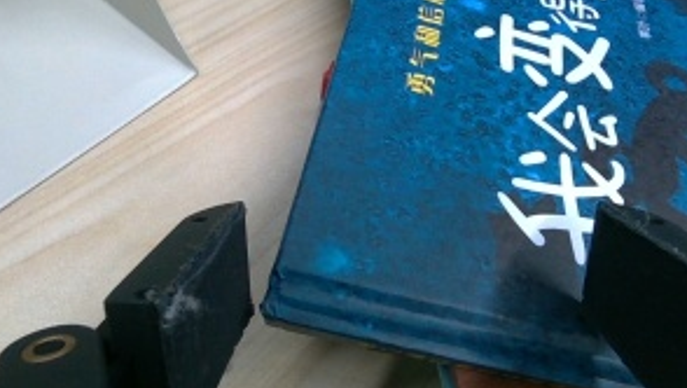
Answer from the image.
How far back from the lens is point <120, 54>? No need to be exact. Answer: Roughly 7 inches
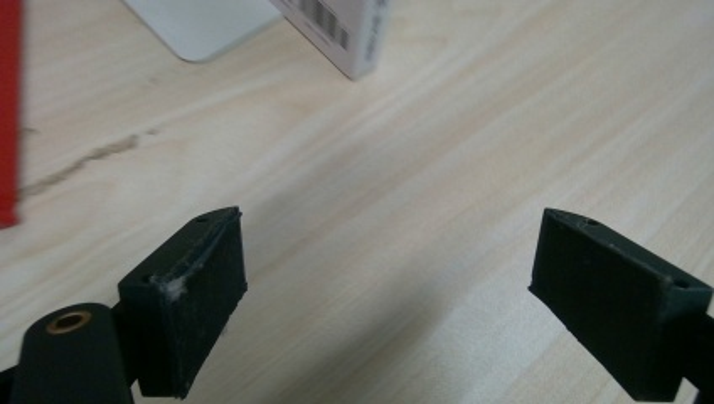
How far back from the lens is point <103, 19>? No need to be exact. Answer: Roughly 6 inches
